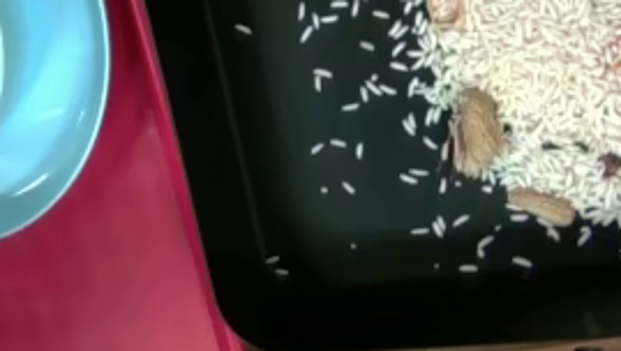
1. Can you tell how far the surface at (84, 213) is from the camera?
12.9 in
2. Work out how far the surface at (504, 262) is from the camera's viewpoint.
11.9 in
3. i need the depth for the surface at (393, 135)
11.6 in
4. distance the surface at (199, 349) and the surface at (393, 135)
5.2 in
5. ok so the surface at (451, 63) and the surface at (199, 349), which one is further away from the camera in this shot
The surface at (199, 349)
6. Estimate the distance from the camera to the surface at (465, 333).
11.3 in
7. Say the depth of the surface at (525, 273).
11.9 in
